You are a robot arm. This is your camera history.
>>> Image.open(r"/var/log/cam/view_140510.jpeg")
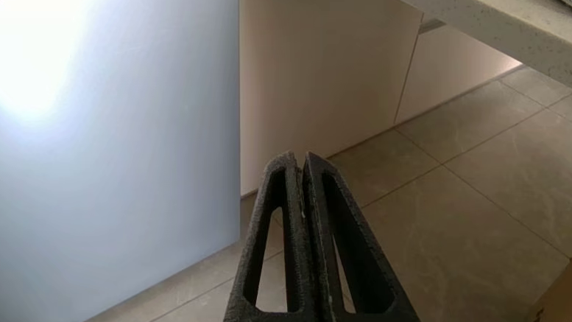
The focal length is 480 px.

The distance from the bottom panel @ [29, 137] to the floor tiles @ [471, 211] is 1.18 meters.
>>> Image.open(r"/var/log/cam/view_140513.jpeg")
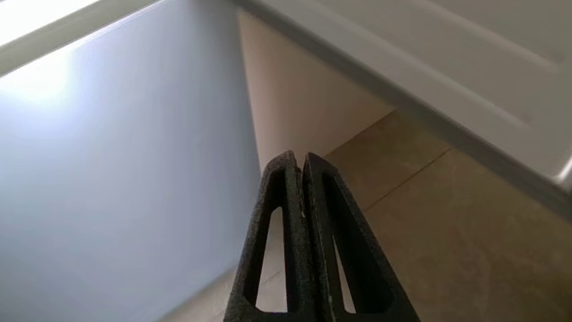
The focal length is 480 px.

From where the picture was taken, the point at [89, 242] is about 0.81 meters away.
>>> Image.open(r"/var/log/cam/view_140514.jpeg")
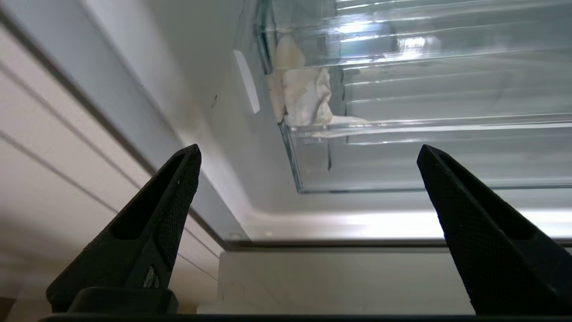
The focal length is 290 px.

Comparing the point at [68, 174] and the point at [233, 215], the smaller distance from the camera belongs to the point at [68, 174].
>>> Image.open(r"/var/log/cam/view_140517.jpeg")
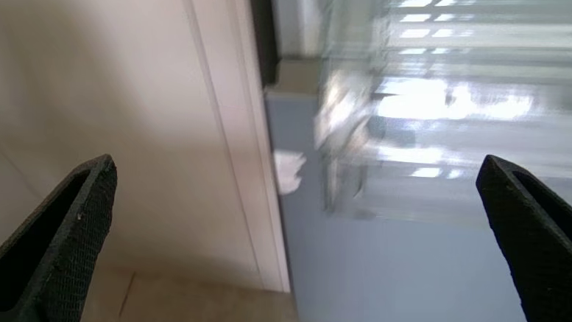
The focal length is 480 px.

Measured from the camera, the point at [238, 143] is 0.76 meters away.
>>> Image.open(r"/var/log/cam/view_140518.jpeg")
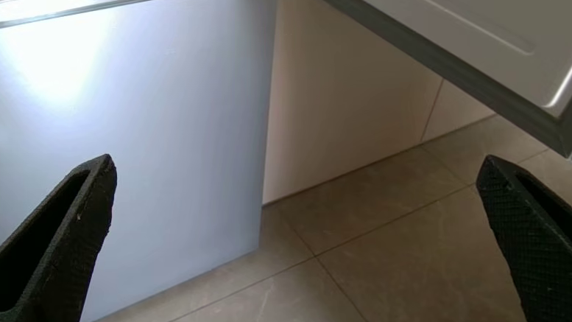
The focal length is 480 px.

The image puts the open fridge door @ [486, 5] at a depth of 0.47 meters.
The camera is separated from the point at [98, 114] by 0.77 meters.
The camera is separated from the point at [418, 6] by 0.52 meters.
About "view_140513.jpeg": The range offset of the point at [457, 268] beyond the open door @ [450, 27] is 0.80 meters.
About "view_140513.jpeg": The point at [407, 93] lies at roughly 0.46 meters from the camera.
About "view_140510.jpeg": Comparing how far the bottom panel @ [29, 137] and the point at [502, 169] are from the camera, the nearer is the bottom panel @ [29, 137].
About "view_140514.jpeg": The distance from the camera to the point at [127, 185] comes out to 0.27 meters.
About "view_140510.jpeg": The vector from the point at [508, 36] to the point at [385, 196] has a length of 0.93 meters.
